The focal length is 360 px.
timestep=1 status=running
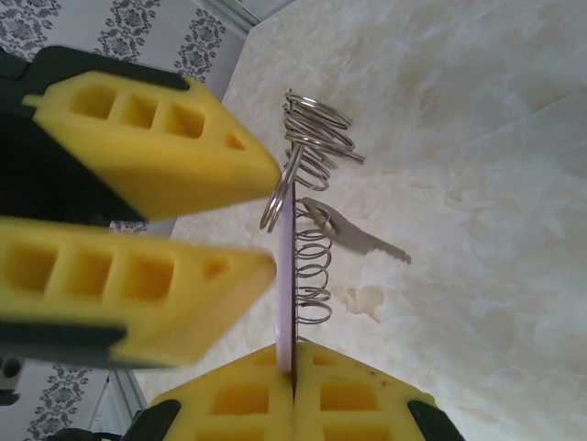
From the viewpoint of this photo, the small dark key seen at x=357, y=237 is 33.0 centimeters away.
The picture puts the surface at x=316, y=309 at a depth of 34.1 centimeters.
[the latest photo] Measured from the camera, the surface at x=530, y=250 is 21.8 centimeters away.
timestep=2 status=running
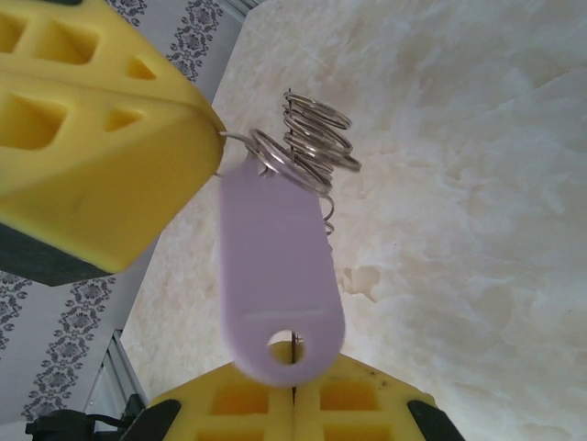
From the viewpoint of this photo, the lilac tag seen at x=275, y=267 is 7.2 centimeters away.
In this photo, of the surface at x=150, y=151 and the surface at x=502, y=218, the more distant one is the surface at x=502, y=218.
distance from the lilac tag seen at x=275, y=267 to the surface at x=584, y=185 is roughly 21.2 centimeters
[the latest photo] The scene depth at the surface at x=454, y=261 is 24.3 centimeters.
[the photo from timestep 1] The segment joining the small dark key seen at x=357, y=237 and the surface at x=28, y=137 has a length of 27.1 centimeters.
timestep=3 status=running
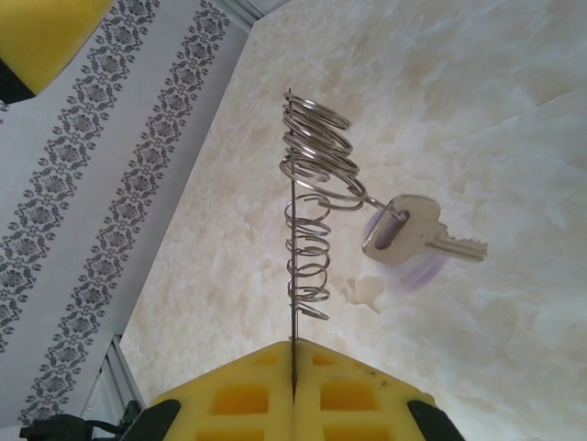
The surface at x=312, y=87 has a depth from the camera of 48.0 centimeters.
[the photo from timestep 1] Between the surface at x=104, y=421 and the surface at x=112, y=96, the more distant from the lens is the surface at x=104, y=421.
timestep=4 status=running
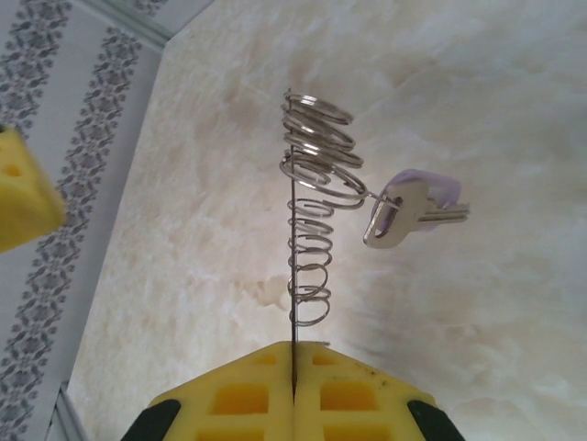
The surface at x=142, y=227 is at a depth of 57.3 centimeters.
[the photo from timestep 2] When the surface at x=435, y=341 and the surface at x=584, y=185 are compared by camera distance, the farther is the surface at x=435, y=341.
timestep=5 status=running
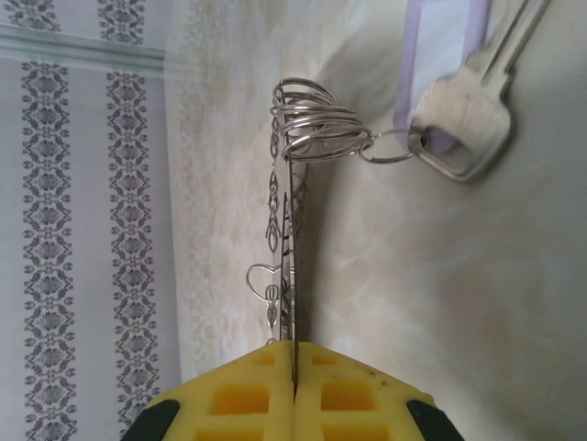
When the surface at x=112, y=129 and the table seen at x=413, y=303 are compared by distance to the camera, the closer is the table seen at x=413, y=303.
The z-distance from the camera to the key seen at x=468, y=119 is 8.5 centimeters.
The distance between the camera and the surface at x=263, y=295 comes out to 22.1 centimeters.
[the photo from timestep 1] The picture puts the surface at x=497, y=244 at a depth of 23.4 centimeters.
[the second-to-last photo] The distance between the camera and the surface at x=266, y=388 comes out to 7.0 centimeters.
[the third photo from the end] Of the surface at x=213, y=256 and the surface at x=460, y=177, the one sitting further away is the surface at x=213, y=256.
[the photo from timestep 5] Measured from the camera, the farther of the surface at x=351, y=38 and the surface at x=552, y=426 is the surface at x=351, y=38.
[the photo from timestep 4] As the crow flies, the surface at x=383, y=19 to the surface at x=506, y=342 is 24.8 centimeters.
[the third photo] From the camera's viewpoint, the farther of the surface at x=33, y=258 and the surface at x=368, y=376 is the surface at x=33, y=258.
